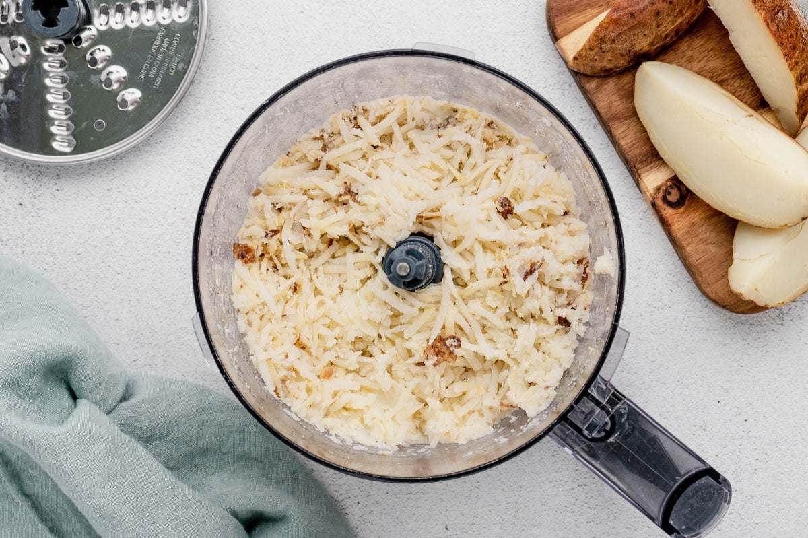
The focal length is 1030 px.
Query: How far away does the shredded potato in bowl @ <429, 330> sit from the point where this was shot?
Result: That's 50 centimeters.
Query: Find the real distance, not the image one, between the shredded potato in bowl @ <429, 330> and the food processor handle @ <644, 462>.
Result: Straight line: 12 centimeters.
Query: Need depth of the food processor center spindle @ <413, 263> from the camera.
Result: Close to 47 centimeters.
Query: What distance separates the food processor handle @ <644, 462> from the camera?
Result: Depth: 50 centimeters.
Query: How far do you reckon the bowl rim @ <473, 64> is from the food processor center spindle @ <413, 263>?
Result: About 10 centimeters, straight-line.
